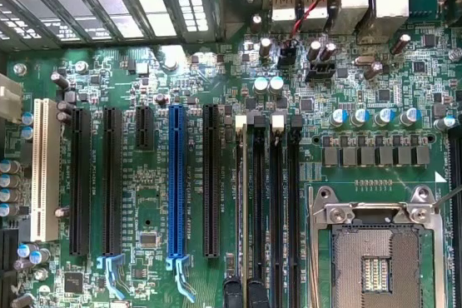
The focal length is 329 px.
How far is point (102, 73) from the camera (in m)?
0.208
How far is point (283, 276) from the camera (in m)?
0.191
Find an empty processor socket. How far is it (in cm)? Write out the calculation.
Position in the image: (379, 269)
Opposite edges: (334, 275), (419, 275)
Size in pixels = 419 - 334 = 85 px
Physical size: about 4.8 cm
Depth = focal length * physical size / size in pixels = 329 * 4.8 / 85 = 18.6 cm
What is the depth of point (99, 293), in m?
0.202
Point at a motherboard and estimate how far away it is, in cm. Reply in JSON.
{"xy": [149, 82], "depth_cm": 20.6}
